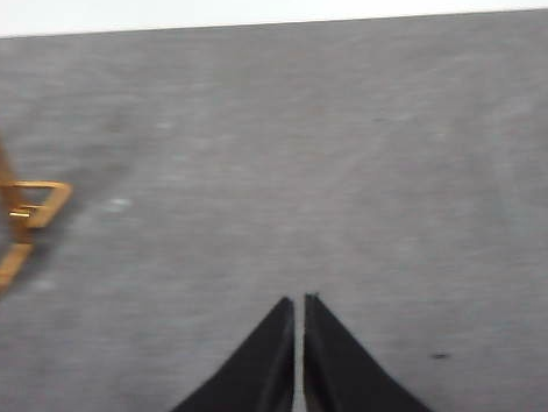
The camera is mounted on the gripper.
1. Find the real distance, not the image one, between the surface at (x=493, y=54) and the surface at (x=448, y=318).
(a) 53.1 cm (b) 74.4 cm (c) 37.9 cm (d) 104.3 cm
(c) 37.9 cm
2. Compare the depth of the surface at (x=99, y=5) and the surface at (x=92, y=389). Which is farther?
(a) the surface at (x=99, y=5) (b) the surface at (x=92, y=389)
(a) the surface at (x=99, y=5)
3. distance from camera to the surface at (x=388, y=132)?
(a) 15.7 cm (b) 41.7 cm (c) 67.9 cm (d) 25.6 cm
(b) 41.7 cm
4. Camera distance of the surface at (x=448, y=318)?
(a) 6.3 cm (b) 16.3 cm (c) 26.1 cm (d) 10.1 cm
(c) 26.1 cm
